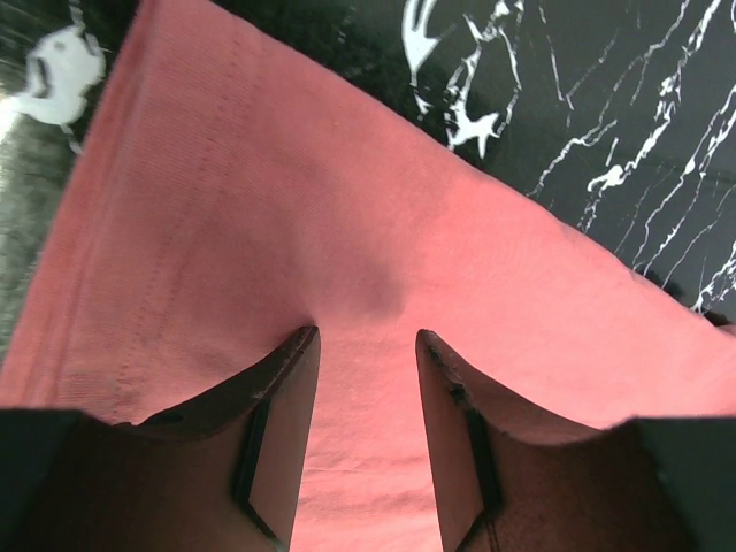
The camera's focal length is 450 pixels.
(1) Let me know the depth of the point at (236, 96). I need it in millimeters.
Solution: 104
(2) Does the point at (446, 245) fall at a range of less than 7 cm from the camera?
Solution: No.
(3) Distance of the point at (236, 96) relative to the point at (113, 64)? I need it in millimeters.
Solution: 26
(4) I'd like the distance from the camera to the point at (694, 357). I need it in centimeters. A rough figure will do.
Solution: 30
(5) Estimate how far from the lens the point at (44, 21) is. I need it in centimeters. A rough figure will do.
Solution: 9
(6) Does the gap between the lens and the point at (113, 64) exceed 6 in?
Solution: No.
